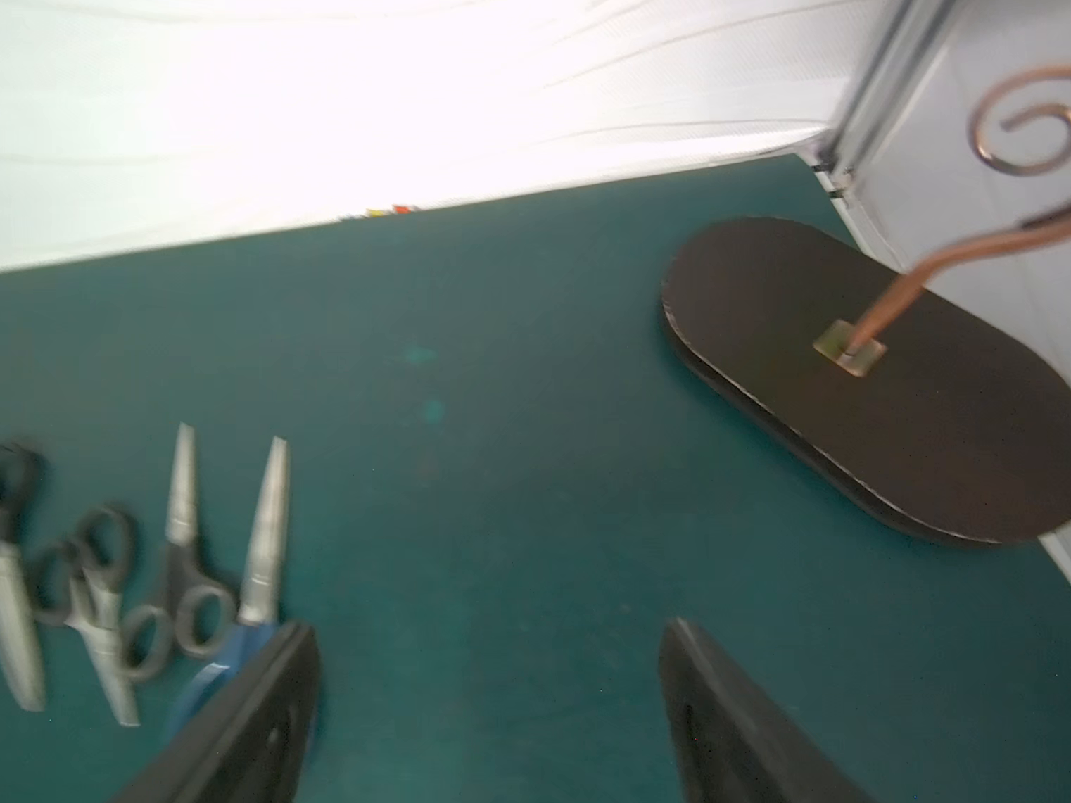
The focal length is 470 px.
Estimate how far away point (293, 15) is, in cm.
31.7
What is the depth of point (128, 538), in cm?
28.6
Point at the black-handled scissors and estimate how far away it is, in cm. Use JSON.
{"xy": [84, 608], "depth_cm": 27.0}
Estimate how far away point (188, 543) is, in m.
0.28
